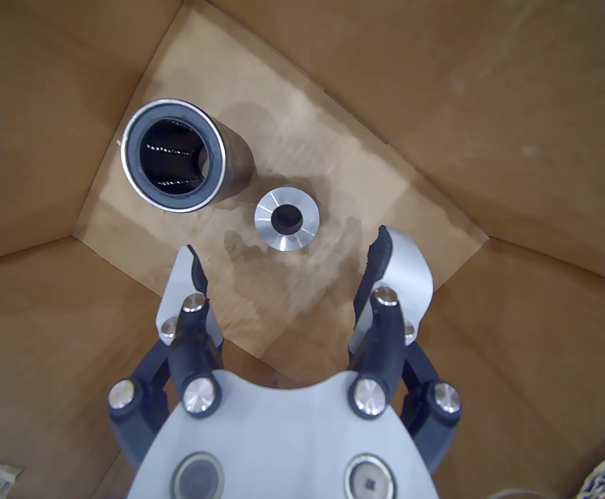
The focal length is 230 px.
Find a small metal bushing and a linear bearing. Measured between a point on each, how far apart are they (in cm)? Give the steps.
Small metal bushing: pixel (287, 221), depth ≈ 13.5 cm
Linear bearing: pixel (174, 155), depth ≈ 13.2 cm
Offset in the image plane ≈ 7.7 cm
Depth offset = 13.5 − 13.2 = 0.3 cm
Distance = √(offset in the image plane² + depth offset²) = √(7.7² + 0.3²) = 7.7 cm
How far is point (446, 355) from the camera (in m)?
0.145
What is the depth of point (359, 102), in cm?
13.5
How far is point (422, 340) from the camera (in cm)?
16.9
